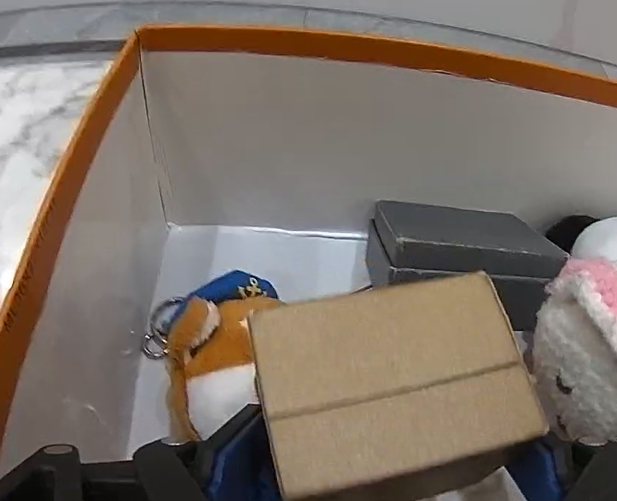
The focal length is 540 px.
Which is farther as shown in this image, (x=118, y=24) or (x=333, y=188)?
(x=118, y=24)

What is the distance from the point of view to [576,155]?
21.5 cm

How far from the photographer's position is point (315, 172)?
0.235m

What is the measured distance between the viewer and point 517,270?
0.185 metres

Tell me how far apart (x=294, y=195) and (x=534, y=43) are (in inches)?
49.72

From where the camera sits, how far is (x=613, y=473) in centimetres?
7.6

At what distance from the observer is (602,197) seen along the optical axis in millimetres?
234

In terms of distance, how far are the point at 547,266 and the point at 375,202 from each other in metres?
0.088

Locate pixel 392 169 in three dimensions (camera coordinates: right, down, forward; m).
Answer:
(0.036, -0.035, 0.231)

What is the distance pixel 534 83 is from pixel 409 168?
0.214 feet

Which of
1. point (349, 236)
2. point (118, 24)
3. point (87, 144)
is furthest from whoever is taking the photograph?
point (118, 24)

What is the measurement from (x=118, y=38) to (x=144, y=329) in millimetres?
1126

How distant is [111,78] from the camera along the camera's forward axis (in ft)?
0.539

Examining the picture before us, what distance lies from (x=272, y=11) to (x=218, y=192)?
44.40 inches

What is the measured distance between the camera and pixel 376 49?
0.185 meters

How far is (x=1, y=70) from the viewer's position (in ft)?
1.204

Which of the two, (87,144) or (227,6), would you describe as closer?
(87,144)

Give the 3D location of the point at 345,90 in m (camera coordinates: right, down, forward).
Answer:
(0.013, -0.061, 0.200)

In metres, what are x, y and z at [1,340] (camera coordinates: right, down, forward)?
(-0.069, 0.018, 0.106)

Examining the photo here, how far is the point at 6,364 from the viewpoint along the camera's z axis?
108 mm

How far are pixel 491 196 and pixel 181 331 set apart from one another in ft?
0.496

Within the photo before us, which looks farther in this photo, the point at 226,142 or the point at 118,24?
the point at 118,24

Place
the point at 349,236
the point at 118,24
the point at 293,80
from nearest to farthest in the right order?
the point at 293,80 < the point at 349,236 < the point at 118,24
